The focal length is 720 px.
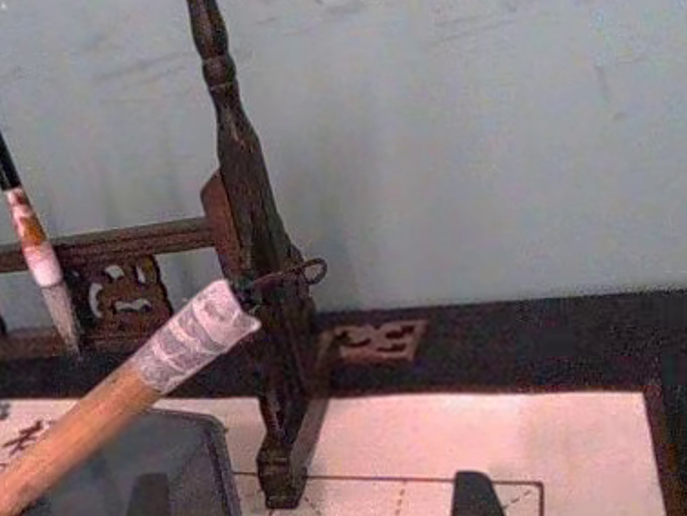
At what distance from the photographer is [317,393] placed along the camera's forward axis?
31.6 centimetres

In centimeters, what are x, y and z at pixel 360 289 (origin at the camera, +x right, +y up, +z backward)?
(0.9, -1.9, -41.7)

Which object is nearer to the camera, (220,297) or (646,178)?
(220,297)

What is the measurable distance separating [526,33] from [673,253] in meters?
0.130

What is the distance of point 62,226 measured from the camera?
44.8cm

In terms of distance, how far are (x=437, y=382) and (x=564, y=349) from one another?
0.198 ft

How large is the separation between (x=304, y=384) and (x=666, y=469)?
13.9cm

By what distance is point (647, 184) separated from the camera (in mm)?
353

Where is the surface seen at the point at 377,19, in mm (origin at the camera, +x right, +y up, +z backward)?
(16, 115, -348)

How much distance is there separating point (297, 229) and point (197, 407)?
117 millimetres

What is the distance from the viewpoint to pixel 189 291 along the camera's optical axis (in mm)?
438

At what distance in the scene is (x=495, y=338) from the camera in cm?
36.0

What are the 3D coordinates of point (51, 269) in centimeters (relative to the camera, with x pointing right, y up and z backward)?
(-12.5, -0.5, -29.7)

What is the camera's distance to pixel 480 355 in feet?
1.145

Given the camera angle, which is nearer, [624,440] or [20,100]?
[624,440]

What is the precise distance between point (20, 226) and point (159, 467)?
5.12 inches

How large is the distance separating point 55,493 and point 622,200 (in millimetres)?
286

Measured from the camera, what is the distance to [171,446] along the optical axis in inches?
8.96

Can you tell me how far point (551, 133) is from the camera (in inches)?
13.92

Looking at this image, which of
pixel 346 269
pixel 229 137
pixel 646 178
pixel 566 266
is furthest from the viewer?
pixel 346 269

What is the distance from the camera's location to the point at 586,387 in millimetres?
308

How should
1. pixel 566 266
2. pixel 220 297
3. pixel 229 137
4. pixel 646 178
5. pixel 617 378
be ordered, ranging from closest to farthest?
1. pixel 220 297
2. pixel 229 137
3. pixel 617 378
4. pixel 646 178
5. pixel 566 266

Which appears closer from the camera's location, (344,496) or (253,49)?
(344,496)
